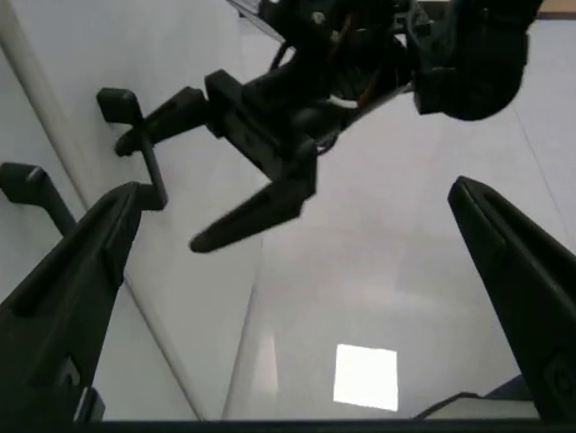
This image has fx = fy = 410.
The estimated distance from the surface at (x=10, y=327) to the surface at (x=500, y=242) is 10.9 cm.
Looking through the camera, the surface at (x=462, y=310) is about 89.9 cm away.
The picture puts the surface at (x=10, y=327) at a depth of 7.4 cm.
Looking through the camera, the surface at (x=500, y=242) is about 10.4 cm away.
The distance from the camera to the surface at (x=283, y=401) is 77.1 cm.
